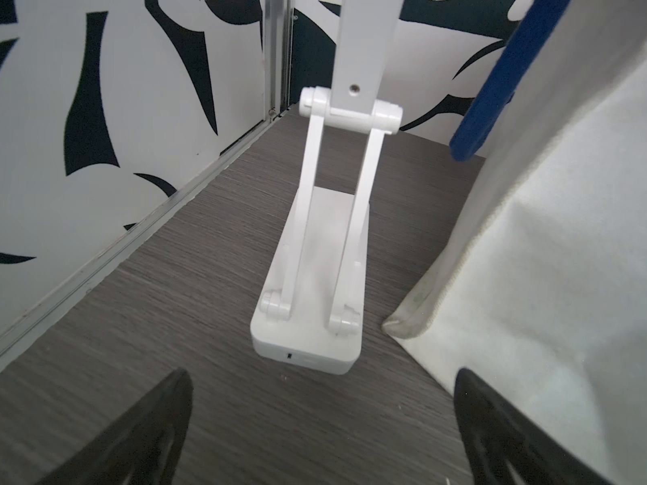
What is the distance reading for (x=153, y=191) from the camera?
0.296 metres

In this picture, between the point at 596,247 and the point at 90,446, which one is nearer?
the point at 90,446

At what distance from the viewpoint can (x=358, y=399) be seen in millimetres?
165

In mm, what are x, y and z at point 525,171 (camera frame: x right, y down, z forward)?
(77, -26, 105)

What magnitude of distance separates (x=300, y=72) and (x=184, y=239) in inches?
13.52

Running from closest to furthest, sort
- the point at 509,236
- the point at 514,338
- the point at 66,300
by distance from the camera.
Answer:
the point at 509,236
the point at 514,338
the point at 66,300

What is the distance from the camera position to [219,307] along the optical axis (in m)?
0.188

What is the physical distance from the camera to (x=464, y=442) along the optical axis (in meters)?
0.089

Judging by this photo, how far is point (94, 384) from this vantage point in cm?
14.9

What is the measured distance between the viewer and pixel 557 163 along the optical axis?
0.097m

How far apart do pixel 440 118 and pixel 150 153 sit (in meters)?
0.393

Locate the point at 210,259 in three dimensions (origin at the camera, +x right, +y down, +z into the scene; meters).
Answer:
(-0.089, 0.012, 0.212)

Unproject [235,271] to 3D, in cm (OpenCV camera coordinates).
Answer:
(-6.8, 2.0, 20.9)

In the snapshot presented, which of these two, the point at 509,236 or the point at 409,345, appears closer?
the point at 509,236

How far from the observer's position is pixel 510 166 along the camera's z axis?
0.123m

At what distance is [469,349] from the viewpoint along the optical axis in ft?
0.535

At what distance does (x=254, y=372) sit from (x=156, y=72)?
0.268 m

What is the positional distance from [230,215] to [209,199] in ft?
0.094

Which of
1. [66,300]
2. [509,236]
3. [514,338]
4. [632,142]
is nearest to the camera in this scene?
[632,142]

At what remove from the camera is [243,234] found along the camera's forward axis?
0.233 metres

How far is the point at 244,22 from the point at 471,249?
0.382 m

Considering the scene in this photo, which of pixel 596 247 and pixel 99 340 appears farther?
pixel 99 340

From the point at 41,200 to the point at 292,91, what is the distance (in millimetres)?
371
